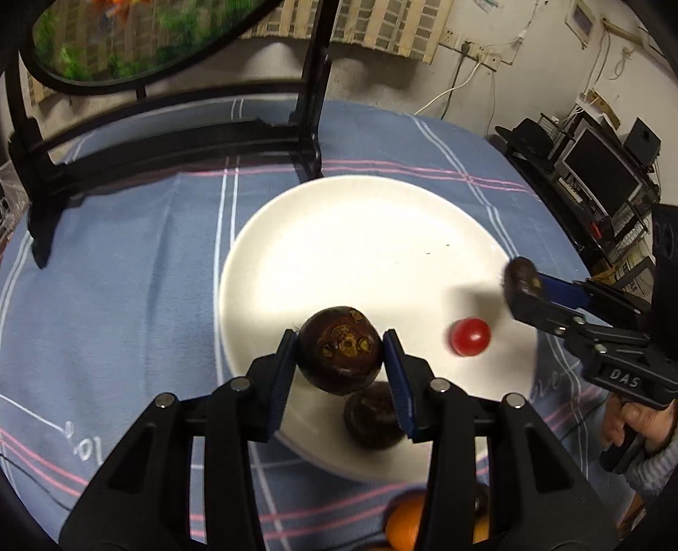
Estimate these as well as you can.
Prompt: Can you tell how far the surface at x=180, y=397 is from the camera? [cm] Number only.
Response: 13.1

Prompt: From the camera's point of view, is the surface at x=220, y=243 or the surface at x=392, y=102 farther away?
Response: surface at x=392, y=102

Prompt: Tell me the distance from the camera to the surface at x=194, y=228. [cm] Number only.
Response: 20.8

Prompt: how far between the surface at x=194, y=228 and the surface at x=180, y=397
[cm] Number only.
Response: 14.6

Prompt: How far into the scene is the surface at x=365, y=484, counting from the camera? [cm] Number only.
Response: 12.4

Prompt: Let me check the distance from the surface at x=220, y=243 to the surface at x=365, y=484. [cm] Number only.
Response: 21.6

